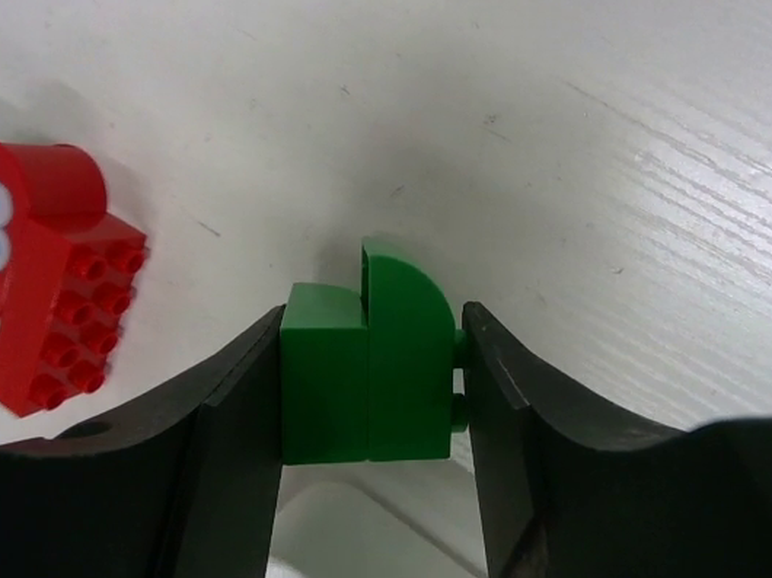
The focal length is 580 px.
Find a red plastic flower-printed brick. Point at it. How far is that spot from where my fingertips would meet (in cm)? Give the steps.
Where the fingertips would meet: pixel (380, 317), depth ≈ 14.9 cm
Red plastic flower-printed brick: pixel (29, 254), depth ≈ 17.5 cm
Ahead = object depth − fingertip depth = 17.5 − 14.9 = 2.6 cm
Right of the fingertips ≈ -10.9 cm
Down from the fingertips ≈ -1.6 cm
Total distance = √(ahead² + right² + down²) = √(2.6² + (-10.9)² + (-1.6)²) = 11.3 cm
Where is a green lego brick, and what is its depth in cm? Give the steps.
Position in the image: (412, 325)
Opposite edges: (407, 258), (416, 458)
Apparent span = √((416 − 407)² + (458 − 258)²) = 200 px
True span ≈ 4.5 cm
Depth = focal length × true span / apparent span = 580 × 4.5 / 200 = 13.1 cm
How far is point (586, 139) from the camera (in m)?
0.152
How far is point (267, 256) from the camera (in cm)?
18.5
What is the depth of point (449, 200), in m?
0.165
